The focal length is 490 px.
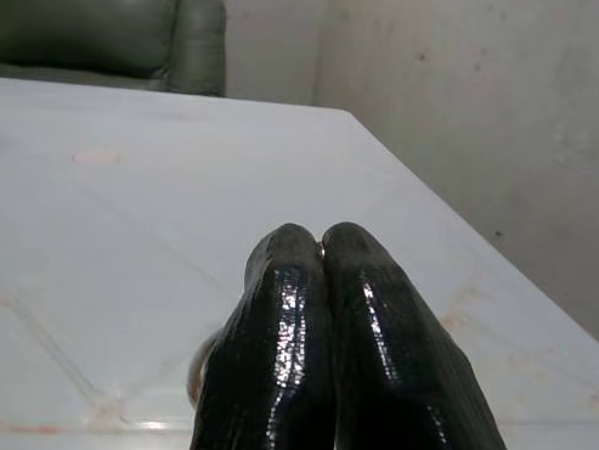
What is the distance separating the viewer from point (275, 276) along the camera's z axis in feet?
0.24

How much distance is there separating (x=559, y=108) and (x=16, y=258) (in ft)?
1.93

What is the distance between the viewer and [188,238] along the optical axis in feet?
1.25

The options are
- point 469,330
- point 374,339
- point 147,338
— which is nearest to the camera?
point 374,339

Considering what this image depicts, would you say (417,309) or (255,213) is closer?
(417,309)

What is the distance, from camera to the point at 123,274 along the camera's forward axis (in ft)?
1.05

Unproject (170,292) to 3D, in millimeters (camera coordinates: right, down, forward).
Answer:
(-82, 43, 311)

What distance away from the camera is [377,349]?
6.5 centimetres

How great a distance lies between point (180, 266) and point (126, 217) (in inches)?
3.56

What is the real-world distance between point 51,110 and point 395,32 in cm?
69.2

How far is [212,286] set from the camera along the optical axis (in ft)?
1.07

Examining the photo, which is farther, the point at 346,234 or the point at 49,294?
the point at 49,294

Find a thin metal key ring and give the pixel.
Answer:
(199, 370)

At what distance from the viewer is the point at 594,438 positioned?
0.827 ft

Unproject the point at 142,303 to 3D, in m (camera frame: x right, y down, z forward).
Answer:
(-0.095, 0.048, 0.296)

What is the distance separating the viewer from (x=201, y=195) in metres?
0.47

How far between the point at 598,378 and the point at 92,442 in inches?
10.79

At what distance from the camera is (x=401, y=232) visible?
1.492ft
